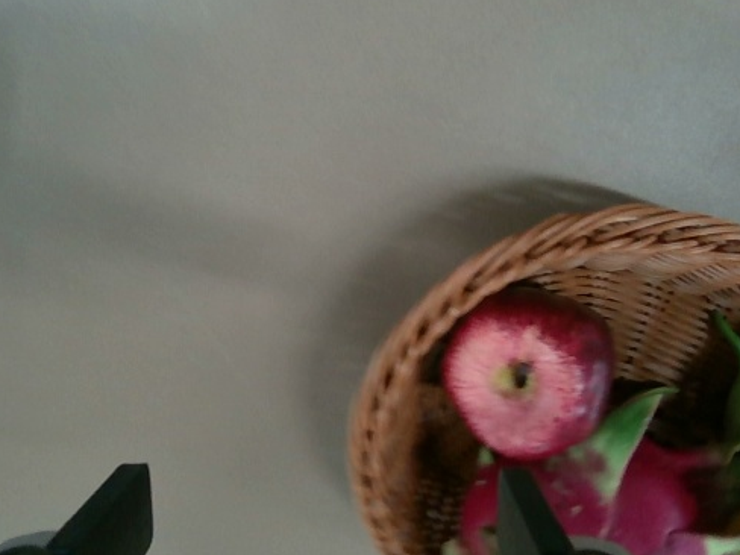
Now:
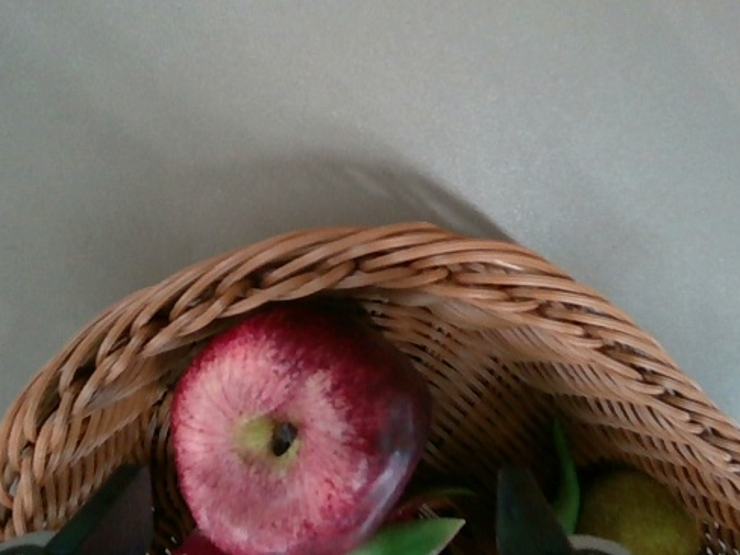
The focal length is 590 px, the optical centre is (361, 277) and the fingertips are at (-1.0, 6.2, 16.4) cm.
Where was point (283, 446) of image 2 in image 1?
[523, 379]
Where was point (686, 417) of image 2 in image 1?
out of view
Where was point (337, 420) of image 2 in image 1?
[552, 351]
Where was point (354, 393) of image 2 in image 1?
[555, 332]
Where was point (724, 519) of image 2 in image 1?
out of view
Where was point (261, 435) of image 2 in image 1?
[508, 377]
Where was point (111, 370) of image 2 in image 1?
[404, 373]
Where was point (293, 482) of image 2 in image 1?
[538, 398]
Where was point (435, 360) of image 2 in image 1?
[603, 300]
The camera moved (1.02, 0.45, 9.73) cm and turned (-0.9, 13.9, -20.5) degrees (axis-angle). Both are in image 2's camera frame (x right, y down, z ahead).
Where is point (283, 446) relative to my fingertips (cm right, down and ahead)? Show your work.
In image 1: (523, 379)
Lens distortion: small
Without the rotation = (523, 379) rotated by (0.9, -13.9, 20.5) degrees = (336, 391)
Shift in y = 391 − 446 = -55 px
Pixels from centre = 391 − 277 = 114 px
Depth = (focal length × move down − pixels from centre × move ahead) / shift = (590 × 0.45 − 114 × 9.73) / (-55) = (265.5 − 1109.22) / (-55) = -843.72 / (-55) = 15.3 cm
Right of the camera = (x − centre x) × depth / focal length = (283 − 361) × 15.3 / 590 = -2.0 cm
Down from the camera = (y − centre y) × depth / focal length = (446 − 277) × 15.3 / 590 = 4.4 cm
Offset = (right, down, depth) − fingertips = (-2.0, 4.4, 15.3) − (-1.0, 6.2, 16.4) = (-1.0, -1.8, -1.1) cm
Between the fingers? no
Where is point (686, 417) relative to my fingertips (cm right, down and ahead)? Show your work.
In image 1: out of view, so can't triangulate
Depth ≈ 18.8 cm
Right of the camera = (x − centre x) × depth / focal length = (686 − 361) × 18.8 / 590 = 10.4 cm
Down from the camera = (y − centre y) × depth / focal length = (417 − 277) × 18.8 / 590 = 4.5 cm
Offset = (right, down, depth) − fingertips = (10.4, 4.5, 18.8) − (-1.0, 6.2, 16.4) = (11.4, -1.7, 2.4) cm
Between the fingers? no
